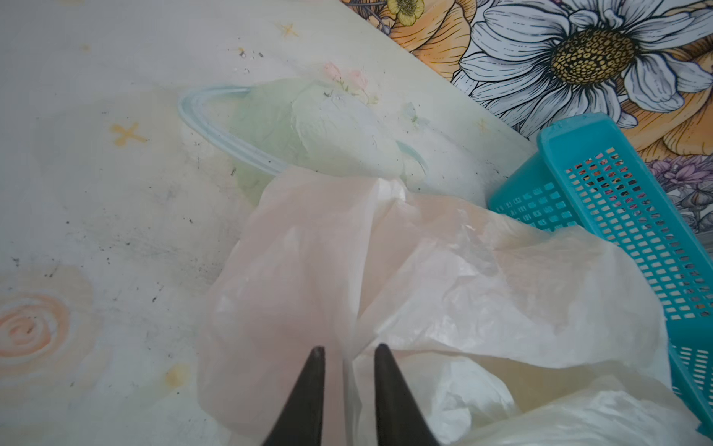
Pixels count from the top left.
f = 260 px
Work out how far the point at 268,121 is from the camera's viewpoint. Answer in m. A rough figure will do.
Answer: 0.26
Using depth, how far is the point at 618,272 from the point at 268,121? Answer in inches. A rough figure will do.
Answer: 13
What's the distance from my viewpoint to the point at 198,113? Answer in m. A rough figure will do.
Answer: 0.23
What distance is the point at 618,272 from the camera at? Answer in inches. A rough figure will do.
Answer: 8
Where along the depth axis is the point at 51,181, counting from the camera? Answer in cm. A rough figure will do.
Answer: 17
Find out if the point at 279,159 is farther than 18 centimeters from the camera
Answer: yes
